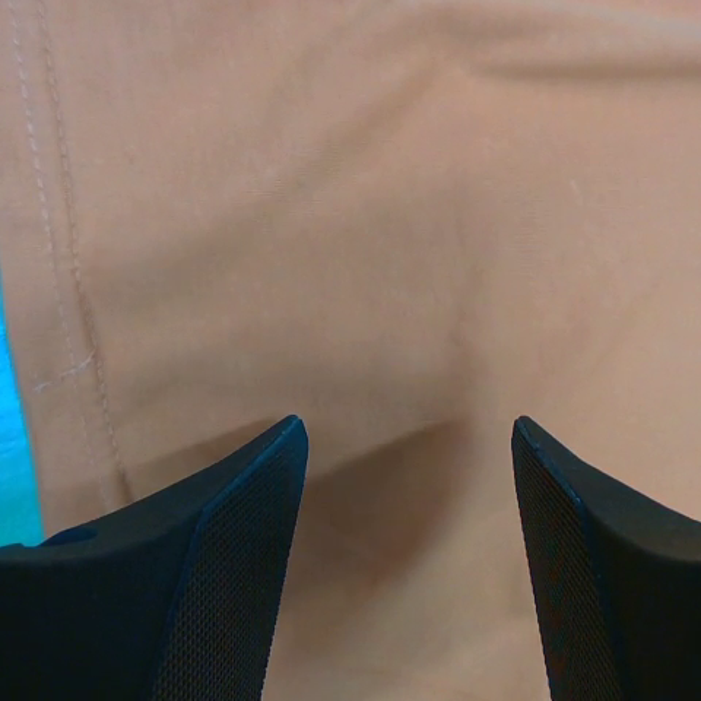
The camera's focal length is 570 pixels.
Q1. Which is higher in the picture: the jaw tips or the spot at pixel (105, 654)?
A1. The jaw tips are higher in the picture.

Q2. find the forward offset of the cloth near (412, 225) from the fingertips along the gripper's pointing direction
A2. The cloth near (412, 225): 0.051 metres.

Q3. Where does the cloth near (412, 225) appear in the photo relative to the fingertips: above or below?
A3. The cloth near (412, 225) appears above the fingertips in the photo.

